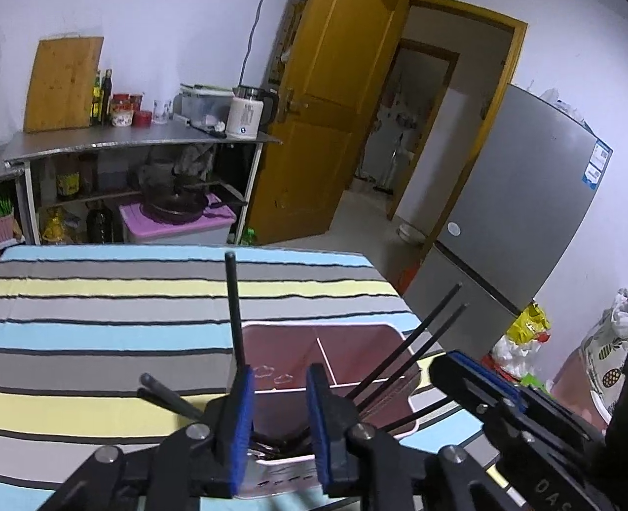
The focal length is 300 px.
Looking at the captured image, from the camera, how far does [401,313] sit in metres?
0.523

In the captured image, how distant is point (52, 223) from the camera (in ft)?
3.284

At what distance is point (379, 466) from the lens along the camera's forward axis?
0.060 metres

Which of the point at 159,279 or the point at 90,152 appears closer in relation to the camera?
the point at 159,279

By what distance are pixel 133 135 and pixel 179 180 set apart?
0.450 metres

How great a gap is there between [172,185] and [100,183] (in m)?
0.361

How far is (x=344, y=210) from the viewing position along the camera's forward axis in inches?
116.92

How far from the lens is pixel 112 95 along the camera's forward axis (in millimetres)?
1027

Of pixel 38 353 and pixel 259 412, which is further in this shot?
pixel 38 353

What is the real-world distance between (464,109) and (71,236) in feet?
10.414

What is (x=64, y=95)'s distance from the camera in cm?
82.0

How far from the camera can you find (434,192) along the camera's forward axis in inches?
111.95

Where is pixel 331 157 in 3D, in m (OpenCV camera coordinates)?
(0.124, -0.635, 1.894)

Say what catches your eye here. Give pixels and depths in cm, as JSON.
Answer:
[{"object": "grey fridge", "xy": [530, 213], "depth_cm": 92.0}, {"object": "wooden cutting board", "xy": [63, 84], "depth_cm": 79.4}, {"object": "open door", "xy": [322, 119], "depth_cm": 164.0}]

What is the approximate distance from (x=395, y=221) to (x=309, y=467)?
318.2cm

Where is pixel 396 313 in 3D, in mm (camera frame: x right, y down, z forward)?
(148, 99, 518)

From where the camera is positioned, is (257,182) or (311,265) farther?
(257,182)

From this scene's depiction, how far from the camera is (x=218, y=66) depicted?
134.8cm
